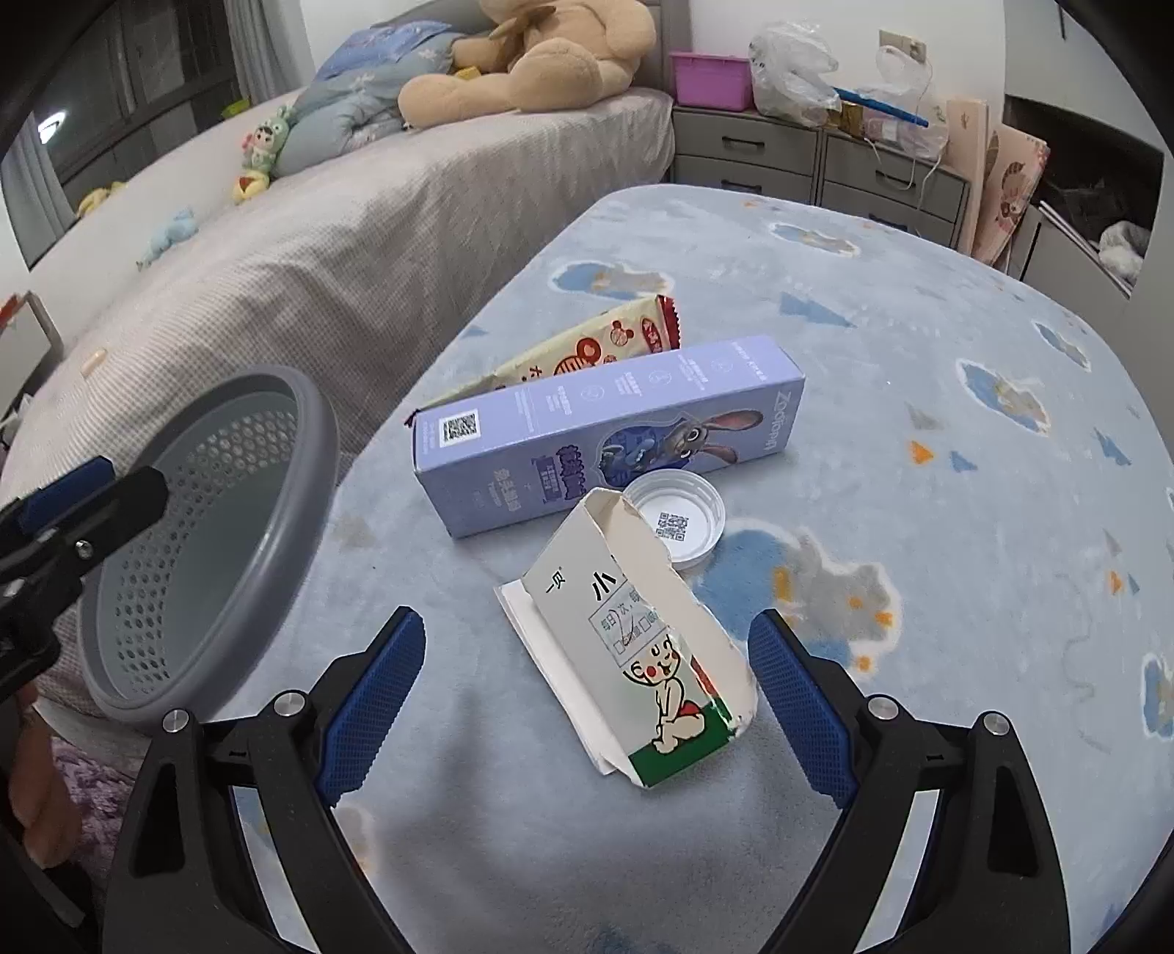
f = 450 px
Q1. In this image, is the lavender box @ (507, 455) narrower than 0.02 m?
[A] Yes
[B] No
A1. B

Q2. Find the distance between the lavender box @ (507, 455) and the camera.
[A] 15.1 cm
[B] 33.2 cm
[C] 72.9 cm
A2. A

